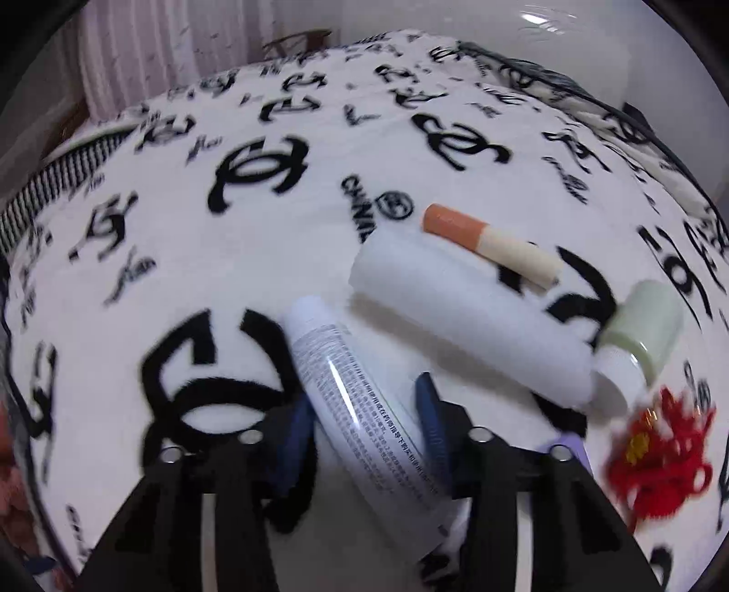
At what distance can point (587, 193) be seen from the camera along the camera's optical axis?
174mm

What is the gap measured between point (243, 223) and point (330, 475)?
0.492 ft

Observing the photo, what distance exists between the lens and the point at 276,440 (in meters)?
0.076

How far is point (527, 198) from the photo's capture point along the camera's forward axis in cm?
16.4

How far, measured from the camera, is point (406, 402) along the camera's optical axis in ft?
0.332

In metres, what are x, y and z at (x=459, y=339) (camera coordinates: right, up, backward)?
(0.035, -0.009, -0.102)

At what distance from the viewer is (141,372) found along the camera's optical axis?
0.344 ft

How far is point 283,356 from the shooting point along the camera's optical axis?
0.368ft

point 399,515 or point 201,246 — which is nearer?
point 399,515

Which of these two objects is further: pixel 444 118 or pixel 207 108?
pixel 207 108

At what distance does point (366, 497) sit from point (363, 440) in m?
0.021

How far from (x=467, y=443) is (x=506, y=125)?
13.45 inches

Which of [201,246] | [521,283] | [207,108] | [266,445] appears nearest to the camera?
[266,445]

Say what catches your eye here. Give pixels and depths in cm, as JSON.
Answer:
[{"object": "patterned blanket", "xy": [182, 255], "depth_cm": 14.8}, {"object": "white tube", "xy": [360, 410], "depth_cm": 9.1}]

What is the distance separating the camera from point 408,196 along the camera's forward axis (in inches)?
6.45

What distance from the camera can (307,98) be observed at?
12.70 inches

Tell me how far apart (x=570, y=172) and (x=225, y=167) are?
12.73 inches

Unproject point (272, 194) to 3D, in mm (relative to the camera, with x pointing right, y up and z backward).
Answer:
(-66, 85, -173)
